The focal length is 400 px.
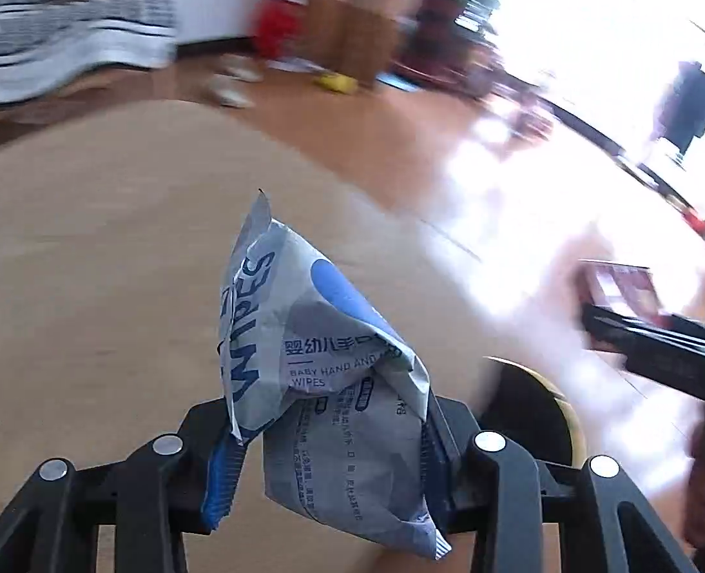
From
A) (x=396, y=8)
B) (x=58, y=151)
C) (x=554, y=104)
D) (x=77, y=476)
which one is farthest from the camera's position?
(x=554, y=104)

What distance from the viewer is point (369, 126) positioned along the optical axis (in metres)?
1.551

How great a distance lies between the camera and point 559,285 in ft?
3.771

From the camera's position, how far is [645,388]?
0.941m

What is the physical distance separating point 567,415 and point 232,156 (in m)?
0.552

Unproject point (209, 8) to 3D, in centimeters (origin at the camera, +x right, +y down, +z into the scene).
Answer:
(-73.3, -146.8, 161.6)

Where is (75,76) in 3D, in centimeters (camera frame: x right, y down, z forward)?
(-72.6, -55.3, 74.4)

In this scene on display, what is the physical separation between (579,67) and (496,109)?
0.912 m

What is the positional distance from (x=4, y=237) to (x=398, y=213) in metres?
1.045

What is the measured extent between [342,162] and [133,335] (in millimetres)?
1164

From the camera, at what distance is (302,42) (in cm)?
189.6

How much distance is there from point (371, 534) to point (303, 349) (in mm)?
51

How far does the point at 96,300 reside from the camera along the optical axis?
232 mm

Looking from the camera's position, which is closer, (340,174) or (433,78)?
(340,174)

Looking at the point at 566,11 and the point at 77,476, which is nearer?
the point at 77,476

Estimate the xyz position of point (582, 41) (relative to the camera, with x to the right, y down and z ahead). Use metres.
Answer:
(1.713, -1.731, 2.099)

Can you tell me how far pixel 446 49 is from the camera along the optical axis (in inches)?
81.50

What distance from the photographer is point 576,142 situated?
7.931 feet

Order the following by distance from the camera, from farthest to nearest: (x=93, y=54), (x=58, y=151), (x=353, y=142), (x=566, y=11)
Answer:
(x=566, y=11), (x=353, y=142), (x=93, y=54), (x=58, y=151)

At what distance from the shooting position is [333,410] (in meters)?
0.093

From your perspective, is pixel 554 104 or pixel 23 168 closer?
pixel 23 168

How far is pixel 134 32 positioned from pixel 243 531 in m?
1.180

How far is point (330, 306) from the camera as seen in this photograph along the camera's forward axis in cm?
9.3
